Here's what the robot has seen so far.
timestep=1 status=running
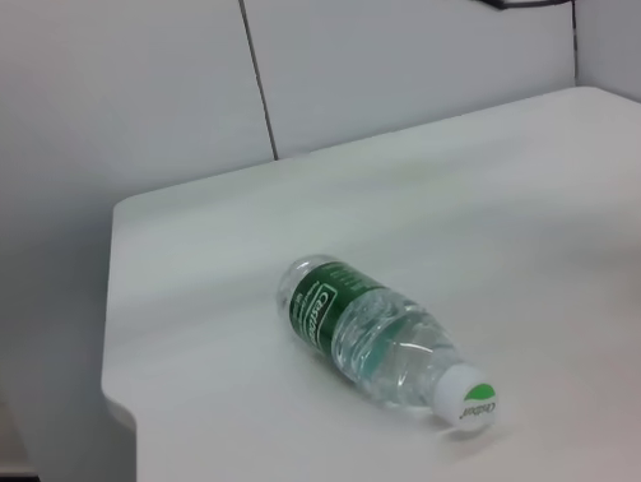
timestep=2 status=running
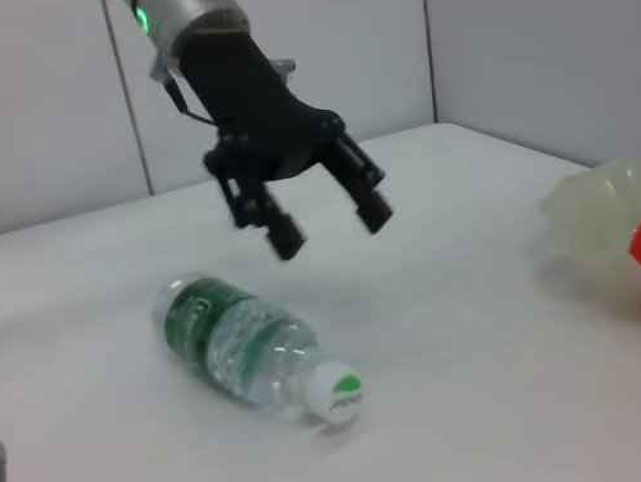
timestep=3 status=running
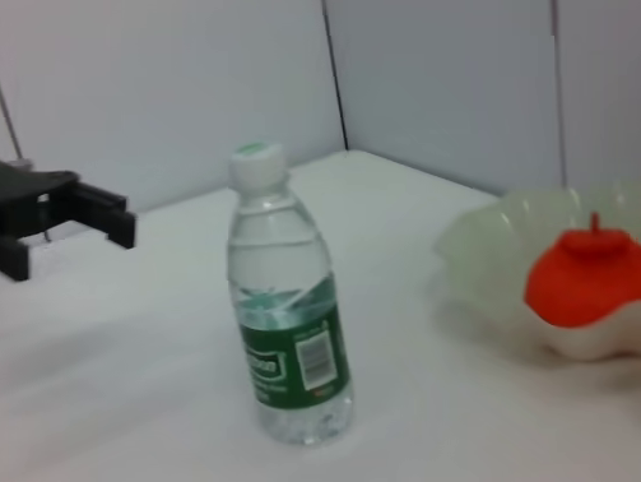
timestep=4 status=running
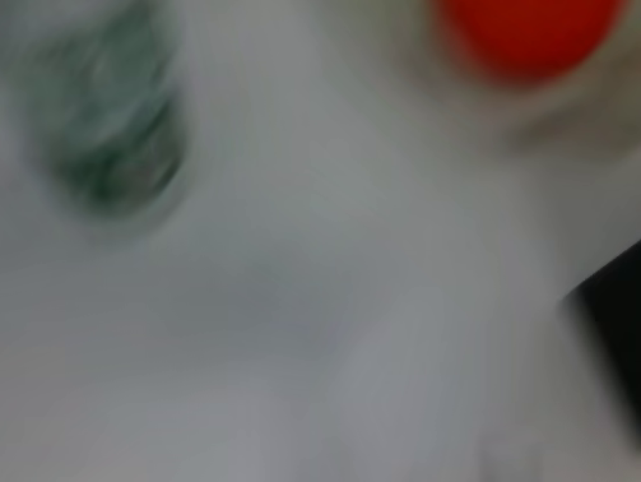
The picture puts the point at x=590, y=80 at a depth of 14.8 inches.
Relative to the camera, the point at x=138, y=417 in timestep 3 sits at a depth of 20.7 inches.
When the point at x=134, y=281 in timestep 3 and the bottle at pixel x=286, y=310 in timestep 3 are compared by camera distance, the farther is the point at x=134, y=281 in timestep 3.
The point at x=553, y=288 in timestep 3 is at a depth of 19.5 inches.
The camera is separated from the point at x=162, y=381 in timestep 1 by 21.1 inches.
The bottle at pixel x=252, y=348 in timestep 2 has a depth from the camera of 18.2 inches.
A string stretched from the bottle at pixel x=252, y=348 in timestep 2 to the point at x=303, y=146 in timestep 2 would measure 4.9 inches.
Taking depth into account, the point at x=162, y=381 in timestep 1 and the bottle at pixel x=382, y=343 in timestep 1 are 6.9 inches apart.
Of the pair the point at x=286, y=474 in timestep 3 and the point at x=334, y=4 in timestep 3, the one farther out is the point at x=334, y=4 in timestep 3.
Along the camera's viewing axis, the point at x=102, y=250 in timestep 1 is 36.3 inches out.
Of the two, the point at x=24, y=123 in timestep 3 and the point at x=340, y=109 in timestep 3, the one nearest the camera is the point at x=24, y=123 in timestep 3.
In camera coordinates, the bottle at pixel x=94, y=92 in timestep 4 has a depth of 9.4 inches.
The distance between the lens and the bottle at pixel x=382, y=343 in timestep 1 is 17.5 inches.
